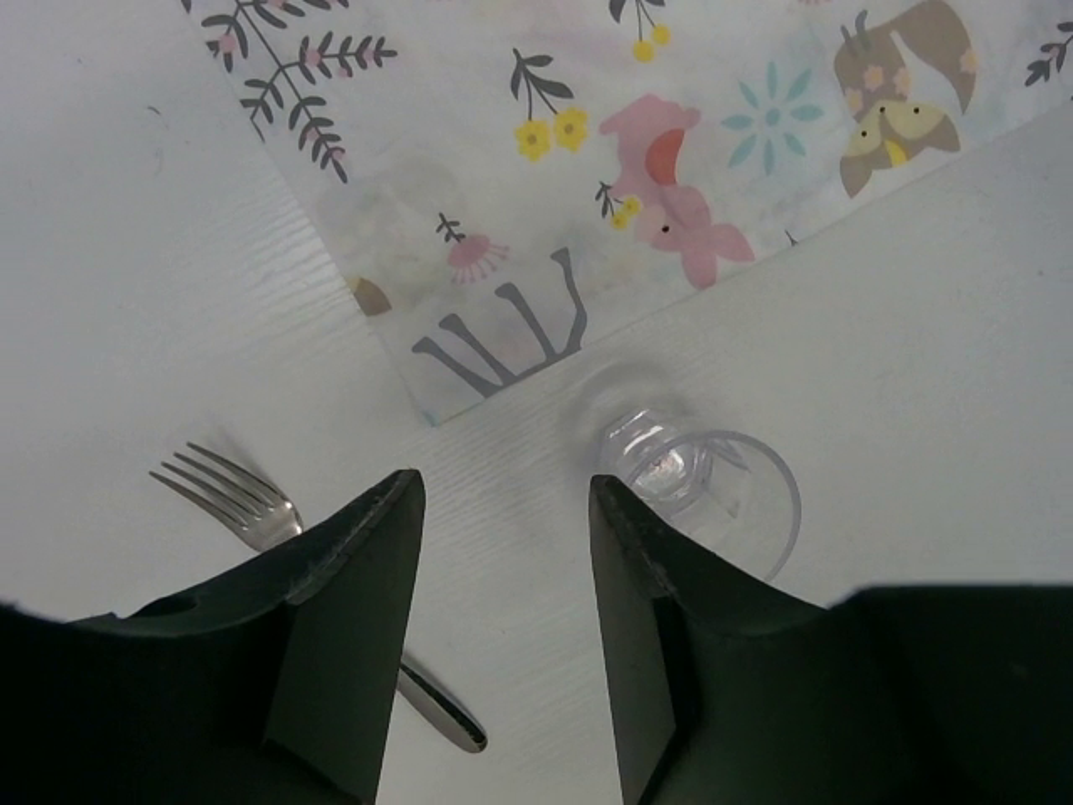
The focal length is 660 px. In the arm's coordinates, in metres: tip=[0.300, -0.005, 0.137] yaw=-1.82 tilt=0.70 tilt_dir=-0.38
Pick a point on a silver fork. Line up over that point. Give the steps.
Silver fork: at (240, 498)
Spot straight below the gripper: (487, 398)
Error right in the picture: about -0.102 m
Error up in the picture: about -0.040 m
Picture right, in the arm's axes = (cos(yaw), sin(yaw)) = (cos(-1.82), sin(-1.82)) = (-0.247, -0.969)
Picture up, in the arm's axes = (-sin(yaw), cos(yaw)) = (0.969, -0.247)
Move = error right * picture right + error up * picture up = -0.102 * (-0.247, -0.969) + (-0.040) * (0.969, -0.247) = (-0.014, 0.109) m
Goal = tip + move = (0.300, -0.005) + (-0.014, 0.109) = (0.286, 0.104) m
Length of the move = sqrt((-0.014)^2 + 0.109^2) = 0.110 m
Lined up already (within 0.02 m)? 0.110 >= 0.02, so no
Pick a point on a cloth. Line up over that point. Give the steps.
Cloth: at (523, 175)
Spot straight below the gripper: (487, 398)
Error right in the picture: about 0.014 m
Error up in the picture: about 0.086 m
Picture right, in the arm's axes = (cos(yaw), sin(yaw)) = (cos(-1.82), sin(-1.82)) = (-0.247, -0.969)
Picture up, in the arm's axes = (-sin(yaw), cos(yaw)) = (0.969, -0.247)
Move = error right * picture right + error up * picture up = 0.014 * (-0.247, -0.969) + 0.086 * (0.969, -0.247) = (0.080, -0.035) m
Goal = tip + move = (0.300, -0.005) + (0.080, -0.035) = (0.380, -0.040) m
Length of the move = sqrt(0.080^2 + (-0.035)^2) = 0.087 m
Lined up already (within 0.02 m)? 0.087 >= 0.02, so no
